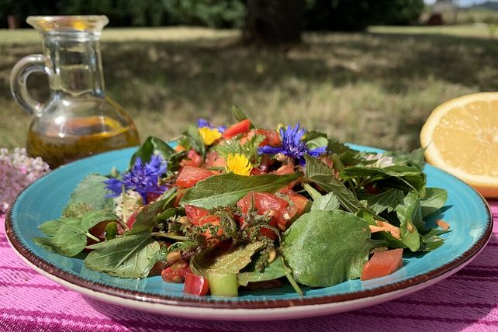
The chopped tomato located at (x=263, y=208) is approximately 2 cm in width.
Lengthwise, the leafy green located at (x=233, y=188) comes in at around 7 cm.
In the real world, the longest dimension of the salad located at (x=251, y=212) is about 24 cm.
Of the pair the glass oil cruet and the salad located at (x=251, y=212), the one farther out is the glass oil cruet.
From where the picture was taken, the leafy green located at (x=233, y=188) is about 47 cm away.
